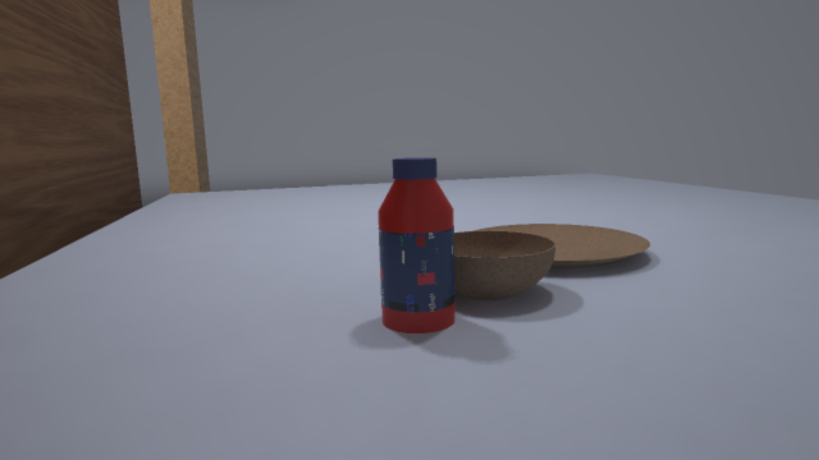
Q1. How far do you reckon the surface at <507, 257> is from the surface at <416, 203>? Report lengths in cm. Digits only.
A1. 8.5

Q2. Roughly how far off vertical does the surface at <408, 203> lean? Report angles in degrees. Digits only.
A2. 30

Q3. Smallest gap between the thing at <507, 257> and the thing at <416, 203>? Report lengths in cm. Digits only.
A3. 0.7

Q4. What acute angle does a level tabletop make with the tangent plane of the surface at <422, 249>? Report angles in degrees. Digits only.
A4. 90

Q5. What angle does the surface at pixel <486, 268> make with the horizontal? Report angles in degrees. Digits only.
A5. 81

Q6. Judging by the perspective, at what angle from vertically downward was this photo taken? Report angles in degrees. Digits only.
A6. 80

